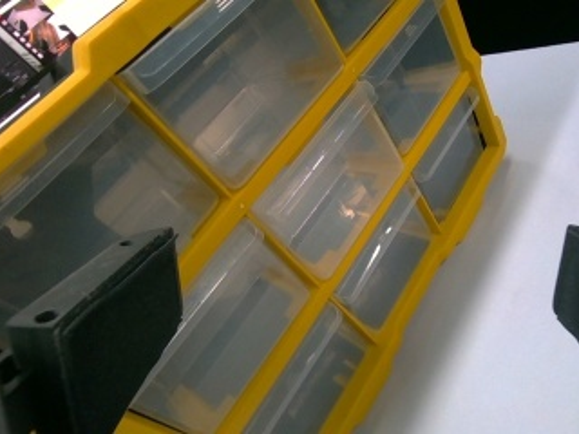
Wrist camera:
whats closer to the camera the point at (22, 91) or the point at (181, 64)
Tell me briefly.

The point at (181, 64), I think.

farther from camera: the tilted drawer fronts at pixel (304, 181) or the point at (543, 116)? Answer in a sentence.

I think the point at (543, 116).

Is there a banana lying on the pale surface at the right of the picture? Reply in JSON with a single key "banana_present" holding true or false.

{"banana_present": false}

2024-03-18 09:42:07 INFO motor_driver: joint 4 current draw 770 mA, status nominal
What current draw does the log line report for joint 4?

770 mA

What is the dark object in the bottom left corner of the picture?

It is a black gripper finger.

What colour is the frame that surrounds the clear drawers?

Yellow

